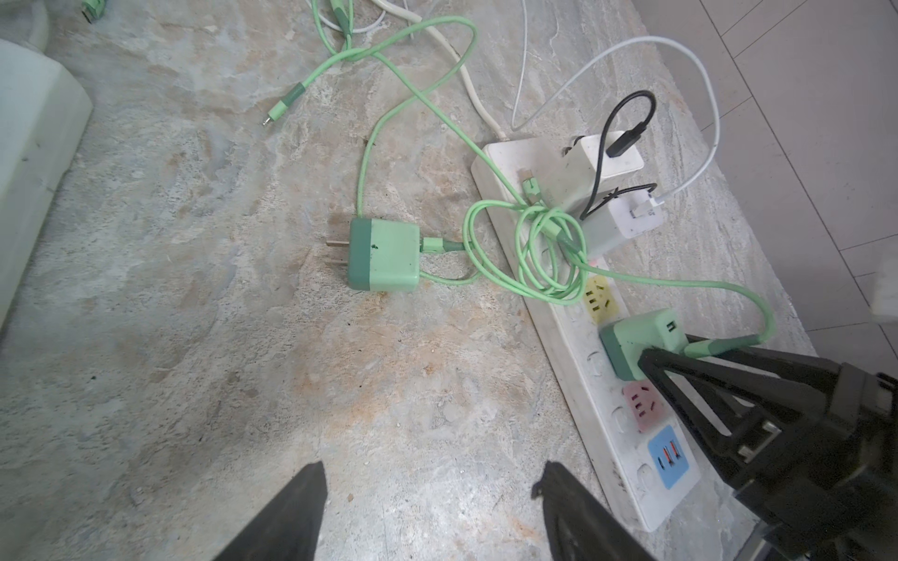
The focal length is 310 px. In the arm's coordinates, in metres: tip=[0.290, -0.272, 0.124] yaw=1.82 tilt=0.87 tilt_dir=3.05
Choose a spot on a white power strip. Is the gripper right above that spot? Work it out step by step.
White power strip: pixel (573, 370)
Going straight down, the gripper lands at: (369, 440)
Offset right in the image: about 0.156 m
Offset up in the image: about 0.044 m
Image right, in the arm's axes = (cos(yaw), sin(yaw)) = (cos(1.82), sin(1.82)) = (-0.247, 0.969)
Image up, in the arm's axes = (-sin(yaw), cos(yaw)) = (-0.969, -0.247)
Move = offset right * image right + offset up * image up = 0.156 * (-0.247, 0.969) + 0.044 * (-0.969, -0.247) = (-0.081, 0.140) m
Target = tip + move = (0.290, -0.272) + (-0.081, 0.140) = (0.209, -0.132) m
Distance to move = sqrt((-0.081)^2 + 0.140^2) = 0.162 m
Lined up (within 0.02 m)? 0.162 >= 0.02, so no
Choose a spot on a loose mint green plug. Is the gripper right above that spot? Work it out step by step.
Loose mint green plug: pixel (384, 255)
Going straight down, the gripper lands at: (369, 440)
Offset right in the image: about -0.003 m
Offset up in the image: about 0.102 m
Image right, in the arm's axes = (cos(yaw), sin(yaw)) = (cos(1.82), sin(1.82)) = (-0.247, 0.969)
Image up, in the arm's axes = (-sin(yaw), cos(yaw)) = (-0.969, -0.247)
Move = offset right * image right + offset up * image up = -0.003 * (-0.247, 0.969) + 0.102 * (-0.969, -0.247) = (-0.098, -0.028) m
Target = tip + move = (0.290, -0.272) + (-0.098, -0.028) = (0.192, -0.300) m
Distance to move = sqrt((-0.098)^2 + (-0.028)^2) = 0.102 m
Lined up (within 0.02 m)? 0.102 >= 0.02, so no
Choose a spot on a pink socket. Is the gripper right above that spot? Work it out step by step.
Pink socket: pixel (641, 406)
Going straight down, the gripper lands at: (369, 440)
Offset right in the image: about 0.221 m
Offset up in the image: about 0.019 m
Image right, in the arm's axes = (cos(yaw), sin(yaw)) = (cos(1.82), sin(1.82)) = (-0.247, 0.969)
Image up, in the arm's axes = (-sin(yaw), cos(yaw)) = (-0.969, -0.247)
Move = offset right * image right + offset up * image up = 0.221 * (-0.247, 0.969) + 0.019 * (-0.969, -0.247) = (-0.073, 0.209) m
Target = tip + move = (0.290, -0.272) + (-0.073, 0.209) = (0.217, -0.063) m
Distance to move = sqrt((-0.073)^2 + 0.209^2) = 0.221 m
Lined up (within 0.02 m)? 0.221 >= 0.02, so no
